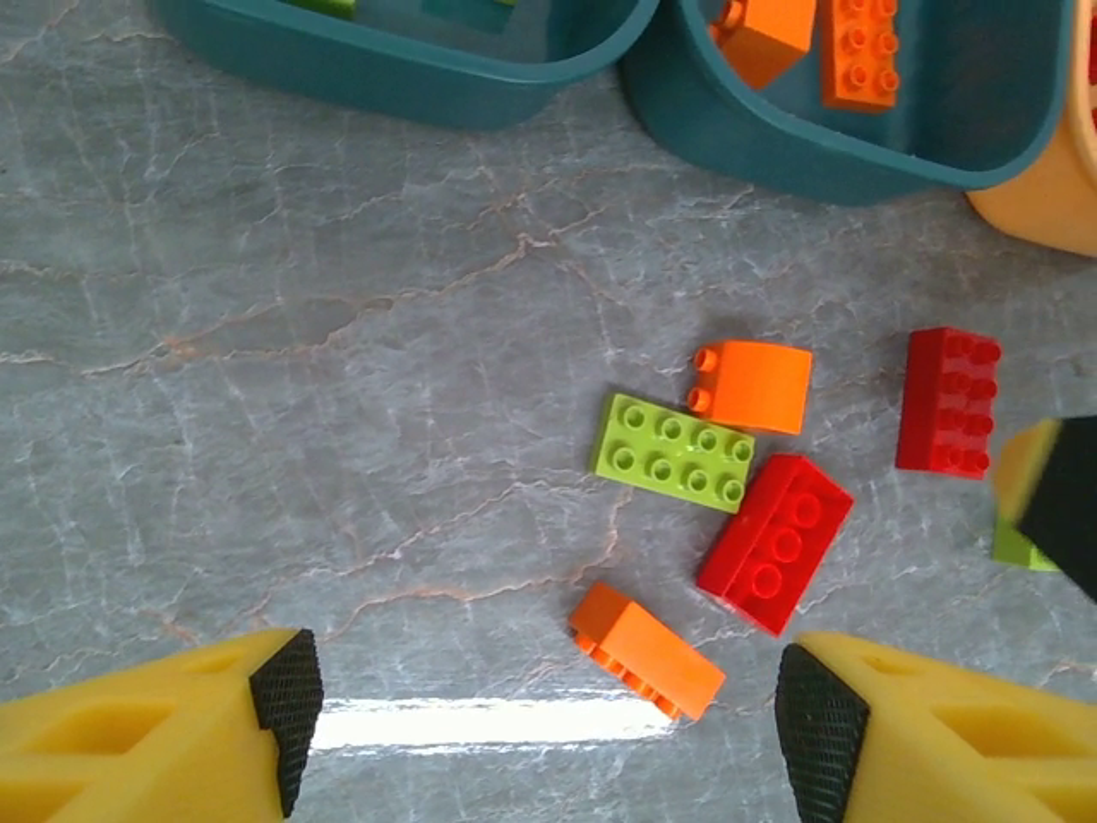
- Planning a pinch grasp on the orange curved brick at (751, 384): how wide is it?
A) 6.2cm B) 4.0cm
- B
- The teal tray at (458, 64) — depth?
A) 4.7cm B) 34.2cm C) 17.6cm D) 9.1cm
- C
